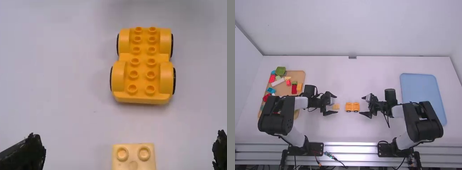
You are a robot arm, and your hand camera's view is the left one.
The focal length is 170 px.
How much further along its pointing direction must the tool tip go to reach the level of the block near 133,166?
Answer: It's 1.3 cm.
